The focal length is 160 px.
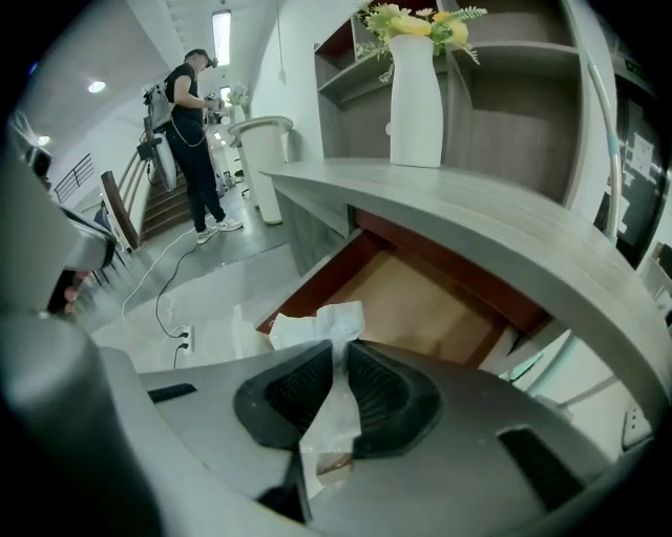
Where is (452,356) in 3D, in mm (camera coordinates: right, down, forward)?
(114, 91, 125)

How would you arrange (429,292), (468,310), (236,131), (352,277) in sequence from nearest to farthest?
(468,310)
(429,292)
(352,277)
(236,131)

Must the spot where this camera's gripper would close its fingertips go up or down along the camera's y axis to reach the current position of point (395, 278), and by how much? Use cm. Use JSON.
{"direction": "up", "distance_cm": 3.5}

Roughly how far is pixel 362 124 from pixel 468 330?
794 millimetres

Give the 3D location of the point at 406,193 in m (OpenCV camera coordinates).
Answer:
(0.036, -0.037, 0.075)

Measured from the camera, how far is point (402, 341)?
0.516ft

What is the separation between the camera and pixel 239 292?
874mm

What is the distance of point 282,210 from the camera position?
2.395 feet

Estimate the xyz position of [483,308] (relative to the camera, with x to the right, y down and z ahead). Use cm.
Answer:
(15.3, 4.6, 12.9)

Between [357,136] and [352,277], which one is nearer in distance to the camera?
[352,277]

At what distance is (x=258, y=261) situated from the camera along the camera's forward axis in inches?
34.64

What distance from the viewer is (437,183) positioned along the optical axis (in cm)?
10.6

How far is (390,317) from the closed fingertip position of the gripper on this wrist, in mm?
99

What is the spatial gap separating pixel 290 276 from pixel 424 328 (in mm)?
961

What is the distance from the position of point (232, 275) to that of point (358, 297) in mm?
912

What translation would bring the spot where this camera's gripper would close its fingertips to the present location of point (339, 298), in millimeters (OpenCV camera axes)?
(9, -5, 114)

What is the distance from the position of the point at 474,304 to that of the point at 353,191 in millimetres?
168

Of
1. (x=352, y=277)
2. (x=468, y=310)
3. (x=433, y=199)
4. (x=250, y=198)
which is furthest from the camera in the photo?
(x=250, y=198)

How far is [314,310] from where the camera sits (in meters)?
0.221

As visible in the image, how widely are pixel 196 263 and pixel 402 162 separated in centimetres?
130.9

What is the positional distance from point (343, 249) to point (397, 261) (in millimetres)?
77

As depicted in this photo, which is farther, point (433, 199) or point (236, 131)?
point (236, 131)

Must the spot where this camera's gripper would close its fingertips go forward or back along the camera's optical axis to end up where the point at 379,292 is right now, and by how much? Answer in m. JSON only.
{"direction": "forward", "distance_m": 0.094}

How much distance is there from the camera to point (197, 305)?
0.778 meters

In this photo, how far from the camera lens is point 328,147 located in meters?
0.674

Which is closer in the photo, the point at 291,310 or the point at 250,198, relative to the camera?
the point at 291,310

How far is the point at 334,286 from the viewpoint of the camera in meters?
0.218
